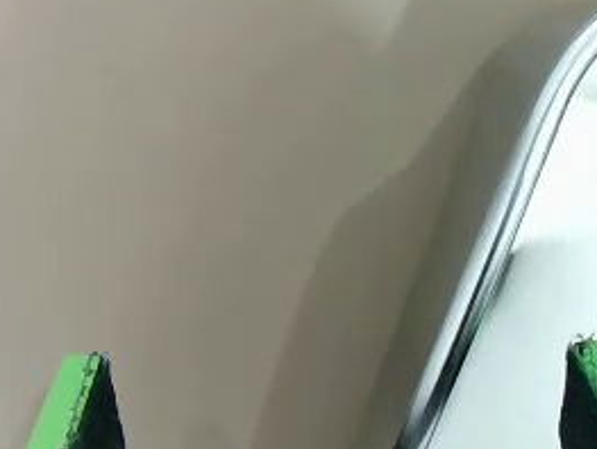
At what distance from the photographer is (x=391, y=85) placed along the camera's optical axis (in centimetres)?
16.3

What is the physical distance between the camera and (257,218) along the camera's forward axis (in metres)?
0.171

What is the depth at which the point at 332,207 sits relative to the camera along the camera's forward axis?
6.73 inches

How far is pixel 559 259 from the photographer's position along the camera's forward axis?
175mm

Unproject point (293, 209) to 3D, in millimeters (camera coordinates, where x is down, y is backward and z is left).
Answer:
(-3, -171, 1)

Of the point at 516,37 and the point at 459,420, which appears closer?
the point at 516,37

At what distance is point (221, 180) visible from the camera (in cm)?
16.8

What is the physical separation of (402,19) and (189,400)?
9.6 cm

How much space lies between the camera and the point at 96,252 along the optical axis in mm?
172

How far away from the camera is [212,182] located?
168 mm

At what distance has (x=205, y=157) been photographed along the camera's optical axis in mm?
167

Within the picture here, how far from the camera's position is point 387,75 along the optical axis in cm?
16.3

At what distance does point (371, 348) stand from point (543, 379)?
0.042m

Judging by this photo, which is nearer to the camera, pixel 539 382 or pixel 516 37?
pixel 516 37

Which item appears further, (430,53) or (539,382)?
(539,382)

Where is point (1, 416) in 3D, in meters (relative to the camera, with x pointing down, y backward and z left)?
(0.046, -0.184, 0.071)

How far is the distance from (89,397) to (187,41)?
0.237 feet

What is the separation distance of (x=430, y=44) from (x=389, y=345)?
0.219 ft

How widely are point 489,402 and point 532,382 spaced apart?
0.011 m

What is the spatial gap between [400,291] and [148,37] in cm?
7.5

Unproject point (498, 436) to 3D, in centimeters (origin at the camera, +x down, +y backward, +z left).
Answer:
(5.1, -18.8, -4.6)
